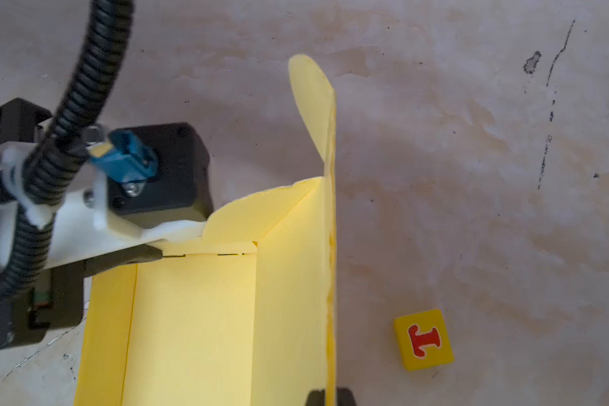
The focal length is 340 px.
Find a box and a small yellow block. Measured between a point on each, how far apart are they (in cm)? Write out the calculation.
Box: pixel (209, 353), depth ≈ 23.7 cm
Small yellow block: pixel (419, 330), depth ≈ 20.8 cm
Gap in the image plane ≈ 13.9 cm
Depth gap = 23.7 − 20.8 = 2.9 cm
Straight-line distance = √(gap in the image plane² + depth gap²) = √(13.9² + 2.9²) = 14.2 cm
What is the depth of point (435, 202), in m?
0.250
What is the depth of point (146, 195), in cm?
13.1
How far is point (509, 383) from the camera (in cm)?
21.2
